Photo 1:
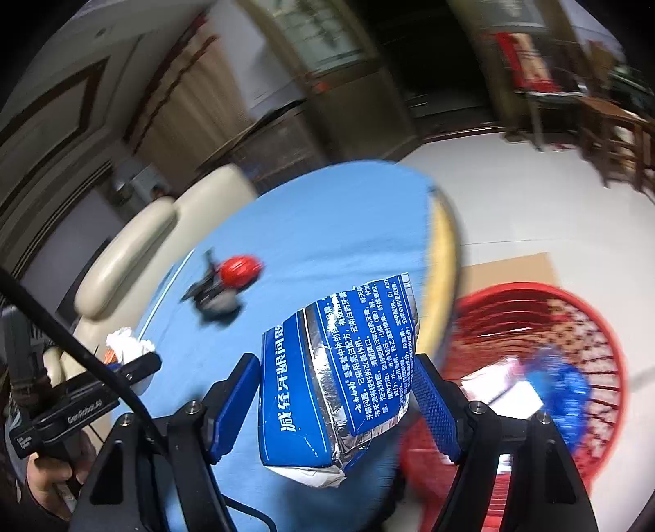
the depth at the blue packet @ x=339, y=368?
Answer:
0.09 meters.
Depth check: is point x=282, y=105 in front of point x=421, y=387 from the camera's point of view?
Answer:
Nope.
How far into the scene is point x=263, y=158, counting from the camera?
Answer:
2.00 meters.
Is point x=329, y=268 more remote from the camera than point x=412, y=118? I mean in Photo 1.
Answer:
Nope.
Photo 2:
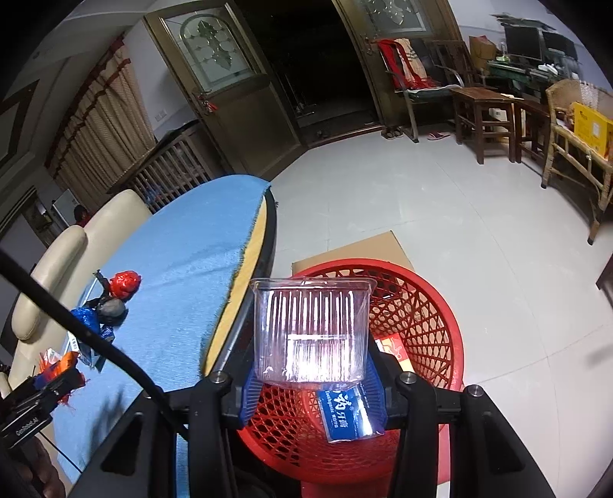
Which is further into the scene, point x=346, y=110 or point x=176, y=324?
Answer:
Point x=346, y=110.
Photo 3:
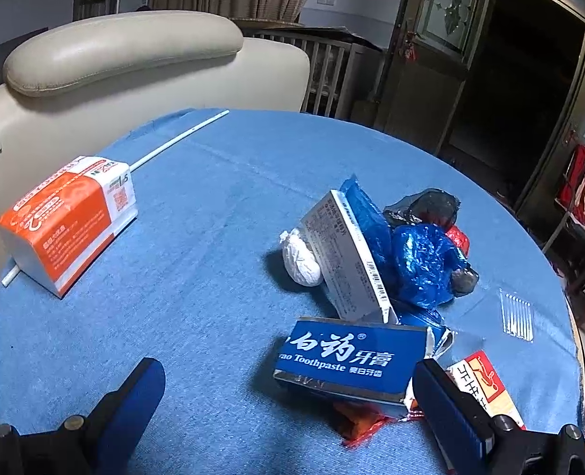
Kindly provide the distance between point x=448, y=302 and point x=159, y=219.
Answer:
0.32 meters.
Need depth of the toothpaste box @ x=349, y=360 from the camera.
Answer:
0.14 meters.
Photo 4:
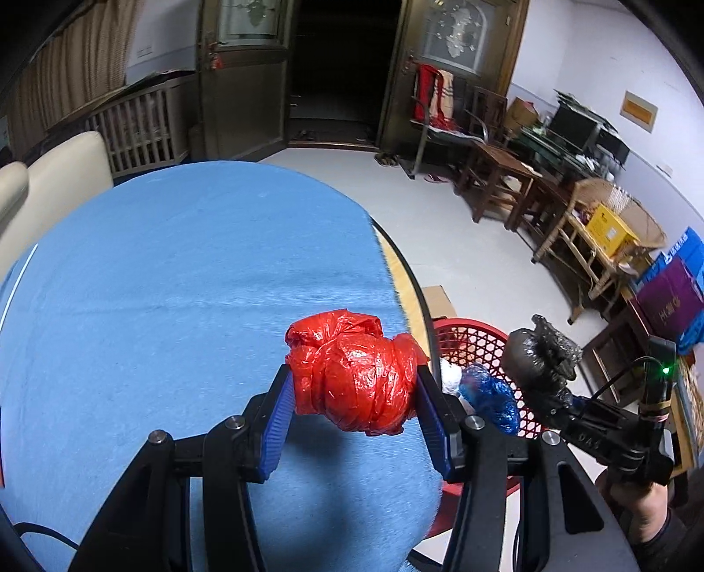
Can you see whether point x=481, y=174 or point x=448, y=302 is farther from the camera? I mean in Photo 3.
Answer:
Point x=481, y=174.
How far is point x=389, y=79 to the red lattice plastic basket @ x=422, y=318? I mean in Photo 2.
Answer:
2.35 meters.
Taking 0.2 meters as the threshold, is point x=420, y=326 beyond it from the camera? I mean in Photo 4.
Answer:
Yep.
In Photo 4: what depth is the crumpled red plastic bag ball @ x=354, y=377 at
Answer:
0.10 meters.
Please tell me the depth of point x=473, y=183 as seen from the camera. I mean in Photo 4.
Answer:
1.89 meters.
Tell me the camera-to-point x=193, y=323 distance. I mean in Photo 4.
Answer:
0.24 meters.
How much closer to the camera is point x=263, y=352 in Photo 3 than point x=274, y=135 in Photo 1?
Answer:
1.57 meters.
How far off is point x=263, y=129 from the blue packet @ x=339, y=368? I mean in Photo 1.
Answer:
2.20 meters.
